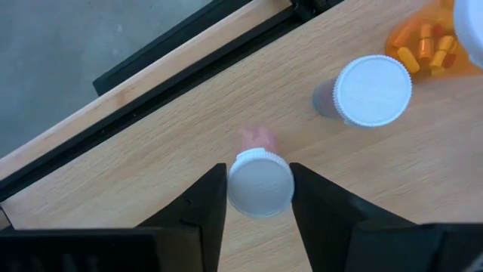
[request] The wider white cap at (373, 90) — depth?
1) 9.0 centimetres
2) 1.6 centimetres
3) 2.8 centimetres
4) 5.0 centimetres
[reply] 1)
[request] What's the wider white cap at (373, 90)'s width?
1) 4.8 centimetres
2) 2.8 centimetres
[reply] 2)
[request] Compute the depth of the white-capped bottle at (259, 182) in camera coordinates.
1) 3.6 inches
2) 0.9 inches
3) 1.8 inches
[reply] 1)
